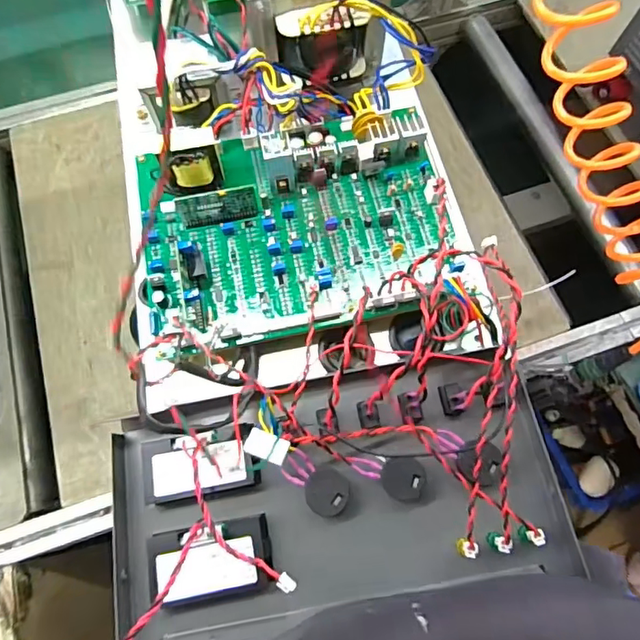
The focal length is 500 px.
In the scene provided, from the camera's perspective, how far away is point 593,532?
987mm

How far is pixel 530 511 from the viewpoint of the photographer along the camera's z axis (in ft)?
1.10

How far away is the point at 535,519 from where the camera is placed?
0.33m

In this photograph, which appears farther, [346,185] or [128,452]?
[346,185]

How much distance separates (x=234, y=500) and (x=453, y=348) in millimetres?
192

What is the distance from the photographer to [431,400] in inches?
14.06

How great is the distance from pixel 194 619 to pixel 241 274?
0.736 feet

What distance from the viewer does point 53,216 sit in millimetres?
745

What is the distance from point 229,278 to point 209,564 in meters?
0.19

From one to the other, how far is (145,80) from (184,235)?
0.605 feet

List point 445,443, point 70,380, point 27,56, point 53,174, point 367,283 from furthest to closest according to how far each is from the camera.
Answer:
1. point 27,56
2. point 53,174
3. point 70,380
4. point 367,283
5. point 445,443

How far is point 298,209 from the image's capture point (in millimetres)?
389

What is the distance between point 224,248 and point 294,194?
0.232 ft

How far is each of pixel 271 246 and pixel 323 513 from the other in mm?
187

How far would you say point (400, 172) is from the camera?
1.314 ft

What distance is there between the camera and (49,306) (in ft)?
2.30

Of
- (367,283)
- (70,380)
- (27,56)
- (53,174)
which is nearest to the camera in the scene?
(367,283)

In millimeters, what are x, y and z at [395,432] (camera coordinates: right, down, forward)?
(49, 72, 337)

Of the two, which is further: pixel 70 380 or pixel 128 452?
pixel 70 380

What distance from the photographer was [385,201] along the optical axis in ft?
1.29

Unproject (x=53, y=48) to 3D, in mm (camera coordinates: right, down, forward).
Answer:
(-519, -532, 917)

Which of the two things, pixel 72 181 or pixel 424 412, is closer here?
pixel 424 412

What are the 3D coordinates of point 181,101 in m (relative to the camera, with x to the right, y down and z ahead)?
(-0.113, -0.180, 0.389)
